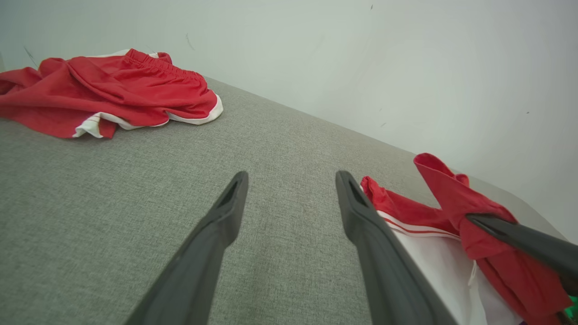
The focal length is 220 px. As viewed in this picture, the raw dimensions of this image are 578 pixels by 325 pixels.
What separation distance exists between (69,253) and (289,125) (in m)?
0.277

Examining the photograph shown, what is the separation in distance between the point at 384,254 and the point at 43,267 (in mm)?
185

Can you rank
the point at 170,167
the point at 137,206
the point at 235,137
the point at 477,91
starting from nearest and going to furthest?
the point at 137,206 < the point at 170,167 < the point at 235,137 < the point at 477,91

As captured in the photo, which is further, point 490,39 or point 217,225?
point 490,39

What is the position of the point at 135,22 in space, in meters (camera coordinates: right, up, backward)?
(-0.363, 0.319, -0.520)

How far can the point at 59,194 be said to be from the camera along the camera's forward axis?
0.152 meters

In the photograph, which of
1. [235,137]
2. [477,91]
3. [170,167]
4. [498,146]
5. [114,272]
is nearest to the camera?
[114,272]

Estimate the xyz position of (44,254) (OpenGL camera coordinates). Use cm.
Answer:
(-14.7, -6.1, -12.5)

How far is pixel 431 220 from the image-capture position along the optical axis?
219mm

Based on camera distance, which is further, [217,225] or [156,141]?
[156,141]

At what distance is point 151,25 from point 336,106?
0.502 m

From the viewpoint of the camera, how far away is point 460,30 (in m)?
0.496

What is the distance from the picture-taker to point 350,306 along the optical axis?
0.519ft

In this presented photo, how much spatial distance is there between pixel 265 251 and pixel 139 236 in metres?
0.089

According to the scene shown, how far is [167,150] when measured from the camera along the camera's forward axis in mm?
213

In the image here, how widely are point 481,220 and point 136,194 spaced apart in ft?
0.888

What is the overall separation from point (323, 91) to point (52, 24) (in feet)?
2.343

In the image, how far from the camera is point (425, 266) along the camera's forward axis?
0.601ft

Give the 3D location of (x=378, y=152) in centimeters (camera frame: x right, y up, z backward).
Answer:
(15.8, 0.3, -37.7)

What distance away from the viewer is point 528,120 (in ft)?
1.934

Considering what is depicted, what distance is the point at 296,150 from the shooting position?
0.284 m

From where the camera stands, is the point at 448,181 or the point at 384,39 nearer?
the point at 448,181

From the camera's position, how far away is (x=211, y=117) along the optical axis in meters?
0.269
